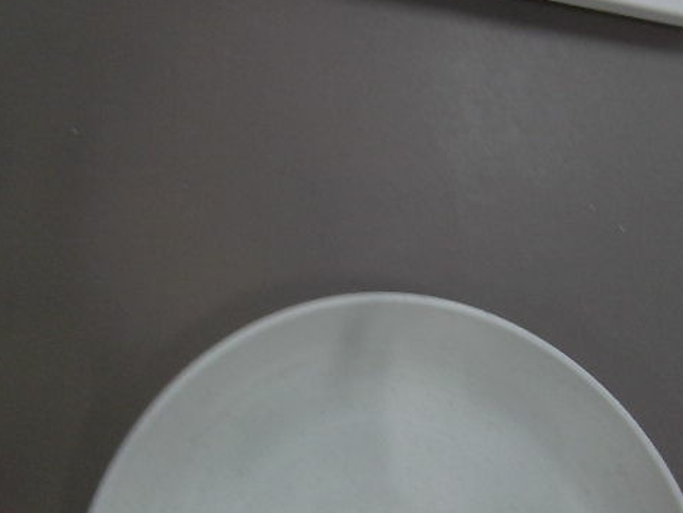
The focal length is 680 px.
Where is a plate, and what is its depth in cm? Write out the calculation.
Position in the image: (363, 427)
Edges: (118, 451), (656, 451)
Size in pixels = 656 - 118 = 538 px
Actual size ≈ 17.4 cm
Distance = focal length · actual size / size in pixels = 680 · 17.4 / 538 = 22.0 cm
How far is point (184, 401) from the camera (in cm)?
21.5
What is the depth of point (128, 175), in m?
0.266
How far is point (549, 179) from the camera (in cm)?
28.6
